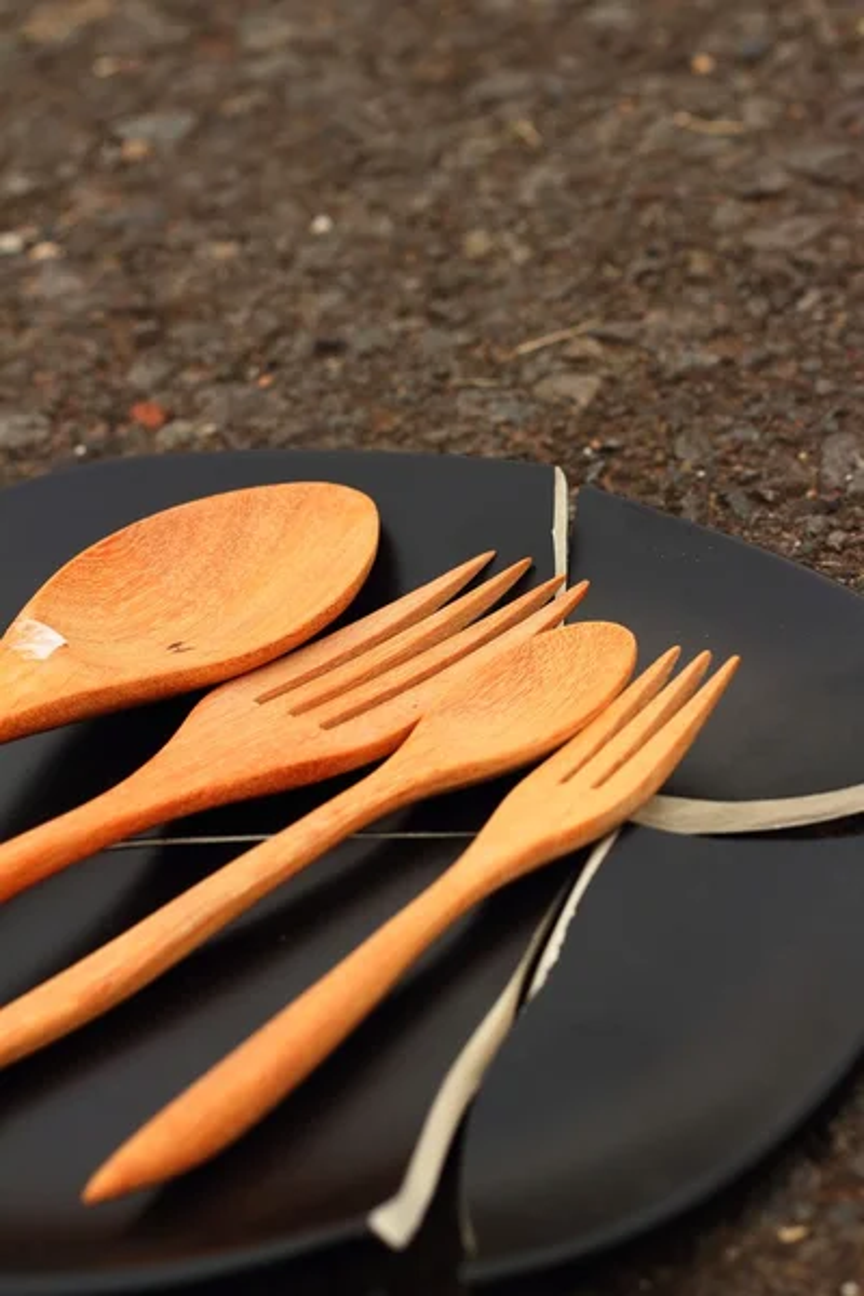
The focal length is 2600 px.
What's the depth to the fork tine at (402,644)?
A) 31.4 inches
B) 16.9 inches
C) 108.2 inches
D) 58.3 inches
B
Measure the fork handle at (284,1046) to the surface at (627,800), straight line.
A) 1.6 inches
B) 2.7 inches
B
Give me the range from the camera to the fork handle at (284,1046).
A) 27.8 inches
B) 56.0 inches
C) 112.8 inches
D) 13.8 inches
D
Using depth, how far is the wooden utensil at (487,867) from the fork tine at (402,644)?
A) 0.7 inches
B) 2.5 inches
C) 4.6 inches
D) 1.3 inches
B
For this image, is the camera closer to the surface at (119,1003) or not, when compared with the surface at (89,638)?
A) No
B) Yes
B
